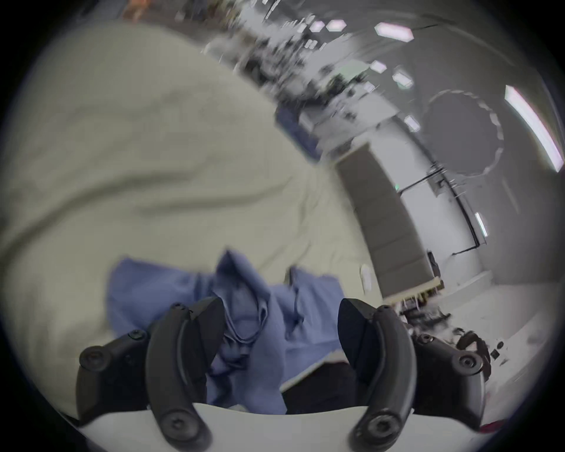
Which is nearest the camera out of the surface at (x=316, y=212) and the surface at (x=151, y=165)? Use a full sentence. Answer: Of the surface at (x=316, y=212) and the surface at (x=151, y=165), the one in front from the camera's view is the surface at (x=151, y=165).
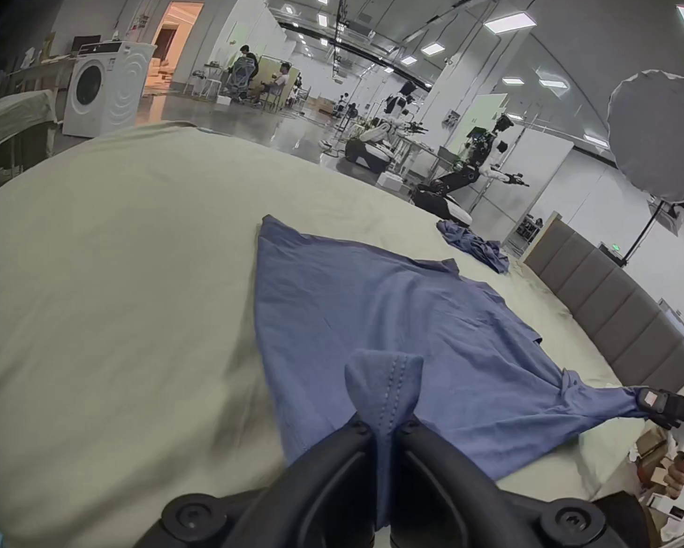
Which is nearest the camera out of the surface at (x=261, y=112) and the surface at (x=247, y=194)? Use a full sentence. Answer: Of the surface at (x=261, y=112) and the surface at (x=247, y=194), the one in front from the camera's view is the surface at (x=247, y=194).
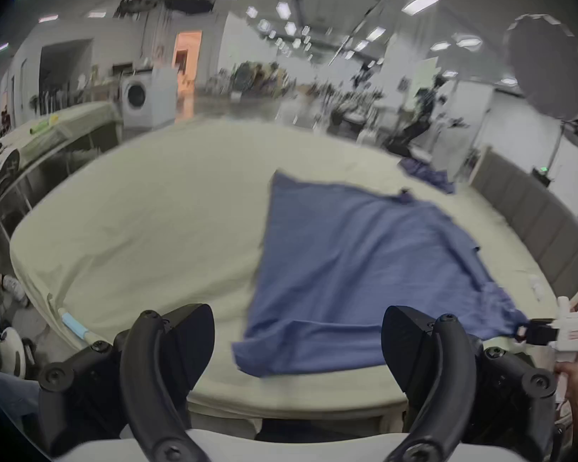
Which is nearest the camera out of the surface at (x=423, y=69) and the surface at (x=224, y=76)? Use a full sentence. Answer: Of the surface at (x=423, y=69) and the surface at (x=224, y=76), the one in front from the camera's view is the surface at (x=423, y=69).
